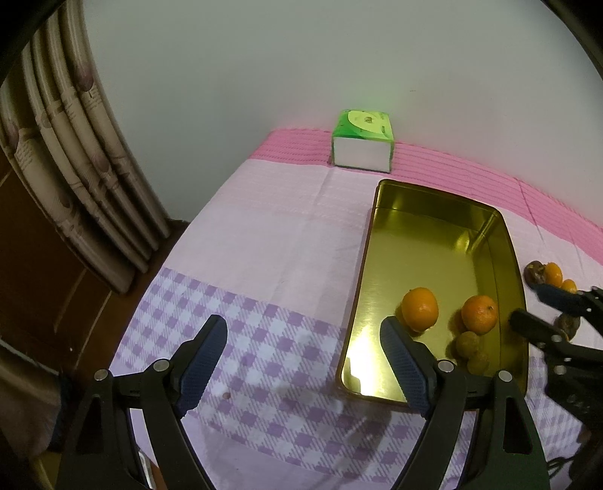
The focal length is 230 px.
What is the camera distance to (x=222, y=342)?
10.3 cm

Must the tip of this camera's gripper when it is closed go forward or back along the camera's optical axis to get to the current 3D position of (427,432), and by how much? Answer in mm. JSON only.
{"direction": "back", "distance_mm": 88}

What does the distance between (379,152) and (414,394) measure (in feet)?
1.097

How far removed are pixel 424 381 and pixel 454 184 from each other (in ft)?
1.219

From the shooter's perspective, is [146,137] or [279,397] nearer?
[279,397]

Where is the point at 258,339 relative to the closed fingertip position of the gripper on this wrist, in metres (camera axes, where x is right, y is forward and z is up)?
(-0.041, 0.074, -0.043)

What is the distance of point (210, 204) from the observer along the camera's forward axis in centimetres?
33.0

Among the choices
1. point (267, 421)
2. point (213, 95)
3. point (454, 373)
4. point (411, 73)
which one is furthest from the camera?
point (213, 95)

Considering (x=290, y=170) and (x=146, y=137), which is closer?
(x=290, y=170)

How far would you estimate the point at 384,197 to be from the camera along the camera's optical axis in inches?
10.76

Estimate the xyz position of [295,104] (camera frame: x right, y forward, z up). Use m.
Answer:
(-0.014, 0.410, 0.313)

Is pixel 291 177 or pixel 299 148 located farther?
pixel 299 148

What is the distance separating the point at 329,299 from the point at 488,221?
0.775 ft

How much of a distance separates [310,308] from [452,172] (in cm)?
35.1

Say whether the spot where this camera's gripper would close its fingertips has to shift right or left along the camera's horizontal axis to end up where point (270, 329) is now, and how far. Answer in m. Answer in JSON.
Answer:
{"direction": "left", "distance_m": 0.030}

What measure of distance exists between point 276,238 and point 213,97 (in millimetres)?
429

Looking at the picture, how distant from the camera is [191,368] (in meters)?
0.070

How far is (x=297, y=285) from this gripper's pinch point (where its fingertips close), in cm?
10.5

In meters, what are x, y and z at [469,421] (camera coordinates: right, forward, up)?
(0.155, 0.131, -0.154)

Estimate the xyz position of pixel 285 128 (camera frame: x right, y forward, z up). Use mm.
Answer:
(-37, 464, 285)

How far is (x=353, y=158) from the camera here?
338mm

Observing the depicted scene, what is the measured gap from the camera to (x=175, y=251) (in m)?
0.280

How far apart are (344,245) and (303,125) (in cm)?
33.1

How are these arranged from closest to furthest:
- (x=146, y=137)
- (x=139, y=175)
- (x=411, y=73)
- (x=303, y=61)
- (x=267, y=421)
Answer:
1. (x=267, y=421)
2. (x=411, y=73)
3. (x=303, y=61)
4. (x=146, y=137)
5. (x=139, y=175)

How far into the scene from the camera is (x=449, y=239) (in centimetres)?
25.3

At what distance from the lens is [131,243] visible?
0.795m

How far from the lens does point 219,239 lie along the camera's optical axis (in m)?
0.284
